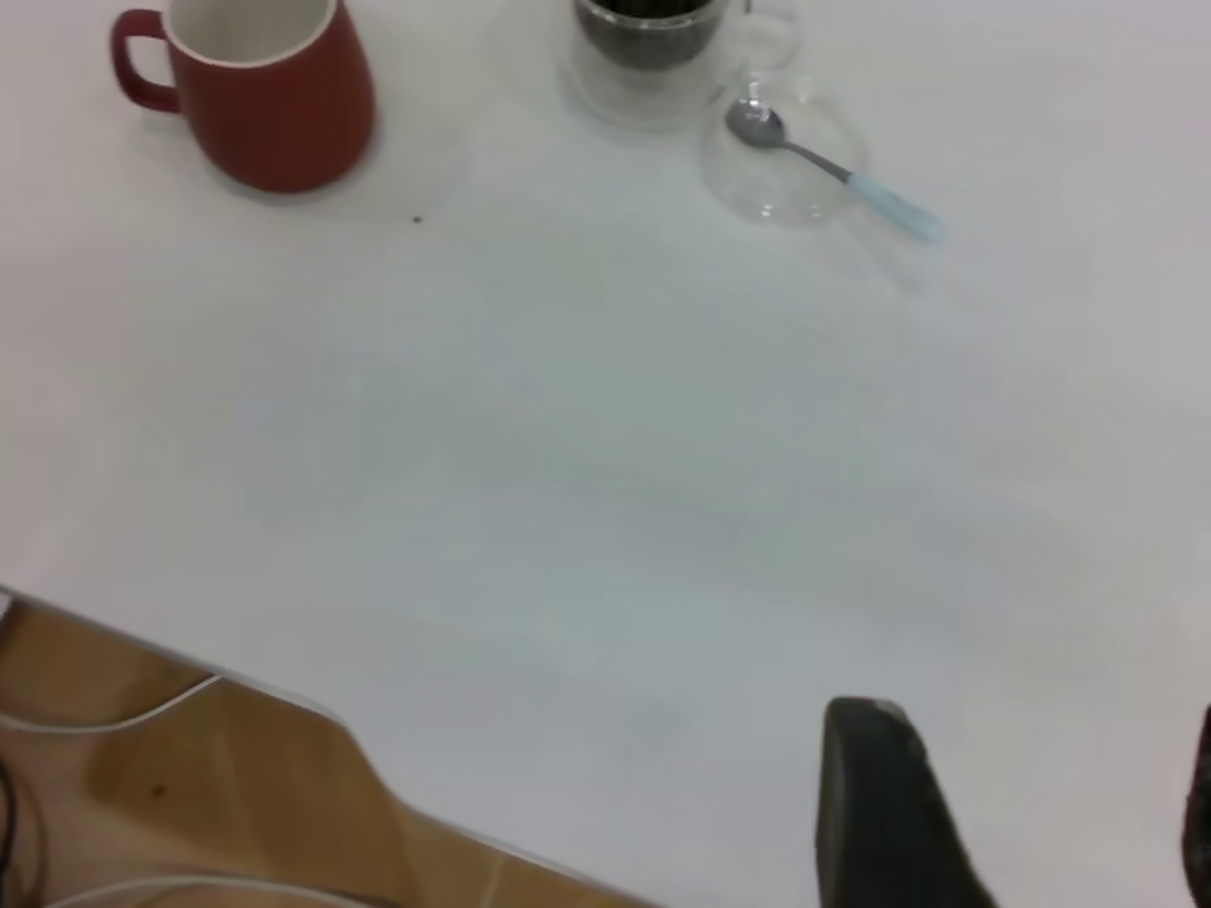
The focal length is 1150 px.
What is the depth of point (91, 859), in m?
1.187
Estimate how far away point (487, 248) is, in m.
0.566
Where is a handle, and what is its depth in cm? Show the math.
Location: (897, 209)
Opposite edges: (848, 181), (943, 236)
Size in pixels = sqrt((943 - 848)^2 + (236 - 181)^2) = 110 px
Physical size: about 5.5 cm
Distance from the camera = focal length * physical size / size in pixels = 1150 * 5.5 / 110 = 57.5 cm
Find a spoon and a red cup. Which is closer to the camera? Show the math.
Spoon: at (754, 122), depth: about 60.2 cm
Red cup: at (275, 93), depth: about 52.0 cm
Depths: 52.0 < 60.2
Closer: red cup
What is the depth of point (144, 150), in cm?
58.5
